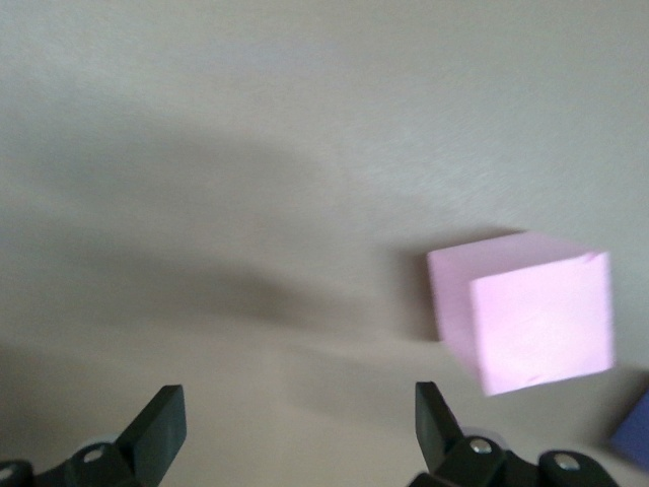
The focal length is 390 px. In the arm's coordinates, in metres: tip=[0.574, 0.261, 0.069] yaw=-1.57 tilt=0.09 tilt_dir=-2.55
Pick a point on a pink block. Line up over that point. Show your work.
Pink block: at (523, 308)
Spot straight below the gripper: (301, 323)
Offset right in the picture ≈ 0.104 m
Offset up in the picture ≈ 0.025 m
Picture right, in the arm's axes = (cos(yaw), sin(yaw)) = (cos(-1.57), sin(-1.57)) = (0.001, -1.000)
Picture up, in the arm's axes = (-sin(yaw), cos(yaw)) = (1.000, 0.001)
Move = offset right × picture right + offset up × picture up = 0.104 × (0.001, -1.000) + 0.025 × (1.000, 0.001) = (0.025, -0.104) m
Target = tip + move = (0.574, 0.261) + (0.025, -0.104) = (0.599, 0.157) m
Distance to move = √(0.025² + (-0.104)²) = 0.107 m
Lined up before moving (within 0.02 m)? 0.107 ≥ 0.02, so no
